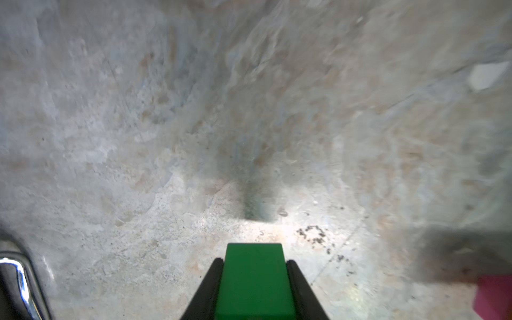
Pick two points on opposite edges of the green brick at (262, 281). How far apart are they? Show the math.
True size ≈ 2.9 cm
Edges: (220, 281), (288, 281)
Apparent size = 288 − 220 = 68 px
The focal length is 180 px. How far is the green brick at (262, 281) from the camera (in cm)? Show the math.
Distance = focal length × true size / apparent size = 180 × 2.9 / 68 = 7.7 cm
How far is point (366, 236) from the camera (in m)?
0.137
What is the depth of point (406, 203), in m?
0.128
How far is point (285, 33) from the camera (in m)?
0.111
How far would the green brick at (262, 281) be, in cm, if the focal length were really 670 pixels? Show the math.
Distance = focal length × true size / apparent size = 670 × 2.9 / 68 = 28.6 cm
